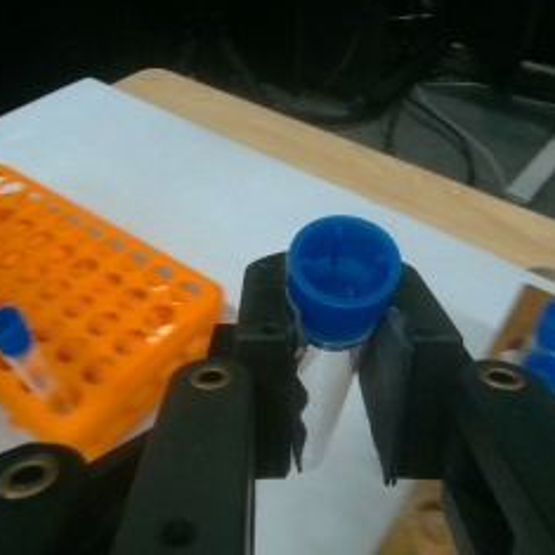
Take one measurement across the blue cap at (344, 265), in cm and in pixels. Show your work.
Actual span: about 2.2 cm
Edges: (344, 216), (344, 345)
Apparent span = 345 - 216 = 129 px
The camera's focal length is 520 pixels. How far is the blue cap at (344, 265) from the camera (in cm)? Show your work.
Distance = focal length * actual span / apparent span = 520 * 2.2 / 129 = 8.9 cm
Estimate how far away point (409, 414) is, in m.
0.08
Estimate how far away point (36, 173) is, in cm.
48.1
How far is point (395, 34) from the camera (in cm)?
164.4
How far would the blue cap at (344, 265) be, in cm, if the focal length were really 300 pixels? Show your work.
Distance = focal length * actual span / apparent span = 300 * 2.2 / 129 = 5.1 cm
